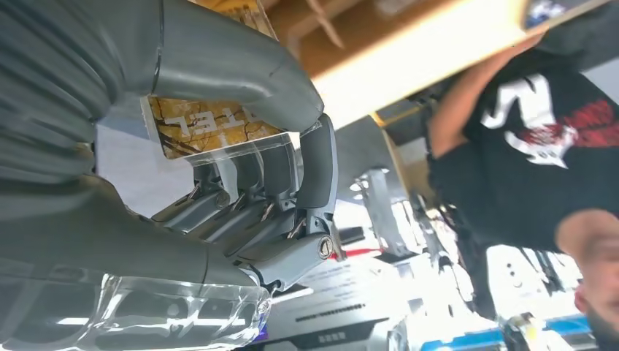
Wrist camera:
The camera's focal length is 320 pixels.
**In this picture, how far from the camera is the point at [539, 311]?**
Roughly 1.428 meters

